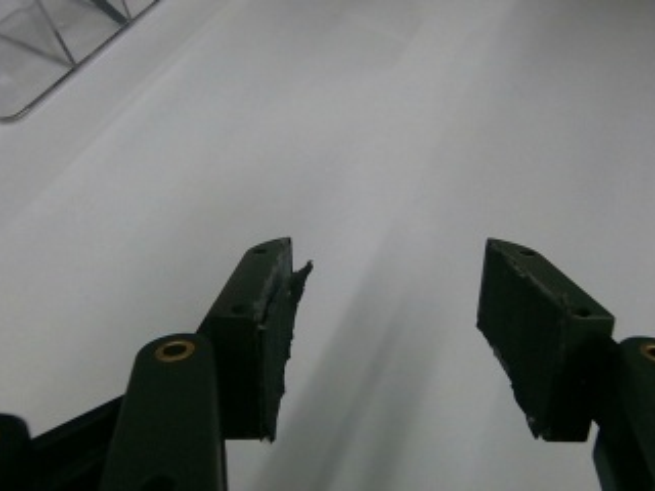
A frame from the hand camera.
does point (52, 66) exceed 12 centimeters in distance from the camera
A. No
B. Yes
B
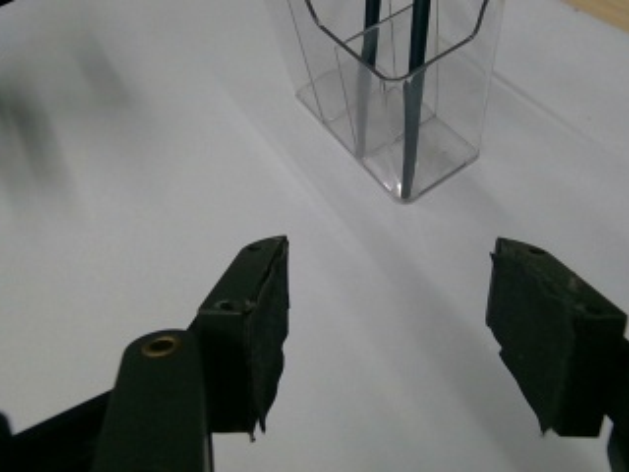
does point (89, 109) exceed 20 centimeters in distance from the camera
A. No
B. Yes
B
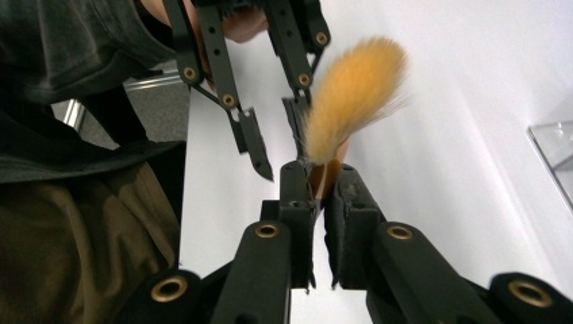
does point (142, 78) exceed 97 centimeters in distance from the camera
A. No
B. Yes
B
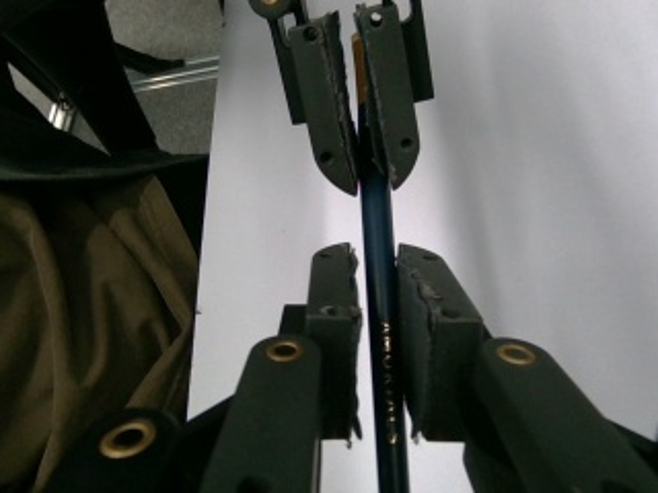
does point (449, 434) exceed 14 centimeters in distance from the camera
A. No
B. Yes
A
